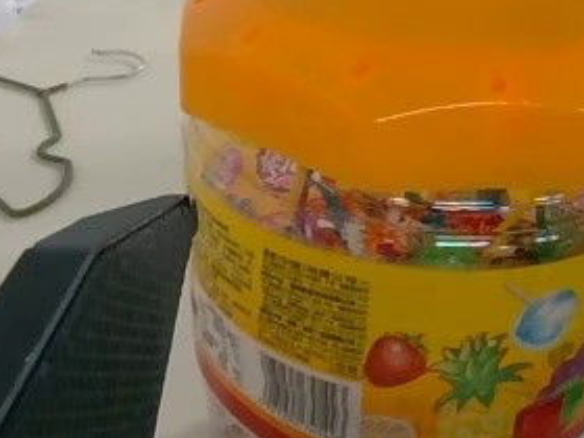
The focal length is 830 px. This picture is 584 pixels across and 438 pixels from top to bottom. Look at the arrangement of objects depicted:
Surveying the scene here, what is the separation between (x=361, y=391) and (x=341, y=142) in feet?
0.21

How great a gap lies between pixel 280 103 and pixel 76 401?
0.10 meters

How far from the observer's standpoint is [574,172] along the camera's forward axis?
0.16 metres

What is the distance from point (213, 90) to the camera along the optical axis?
18.1 cm

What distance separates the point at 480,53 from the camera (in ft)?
0.52

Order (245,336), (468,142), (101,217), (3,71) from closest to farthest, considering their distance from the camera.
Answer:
(101,217) → (468,142) → (245,336) → (3,71)

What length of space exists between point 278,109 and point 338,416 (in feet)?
0.26

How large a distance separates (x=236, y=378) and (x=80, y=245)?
0.481 ft

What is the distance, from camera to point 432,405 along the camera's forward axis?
0.19m

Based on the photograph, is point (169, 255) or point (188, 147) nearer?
point (169, 255)

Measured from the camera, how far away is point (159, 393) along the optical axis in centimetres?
9.3

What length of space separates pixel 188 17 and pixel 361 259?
0.07 m

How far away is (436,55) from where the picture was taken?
0.521ft

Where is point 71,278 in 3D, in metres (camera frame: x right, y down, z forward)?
(-0.019, 0.005, 0.075)

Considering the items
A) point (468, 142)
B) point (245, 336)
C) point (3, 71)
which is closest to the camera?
point (468, 142)

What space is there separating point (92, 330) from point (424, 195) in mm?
101

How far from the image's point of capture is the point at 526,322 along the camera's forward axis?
0.18 meters

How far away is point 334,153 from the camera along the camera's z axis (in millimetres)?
165

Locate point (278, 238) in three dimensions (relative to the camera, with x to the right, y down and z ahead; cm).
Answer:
(-0.3, 0.4, 18.5)

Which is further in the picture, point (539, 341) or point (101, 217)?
point (539, 341)

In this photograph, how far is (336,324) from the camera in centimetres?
18.8

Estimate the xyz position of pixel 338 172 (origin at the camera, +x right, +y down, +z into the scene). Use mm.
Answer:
(10, -9, 167)
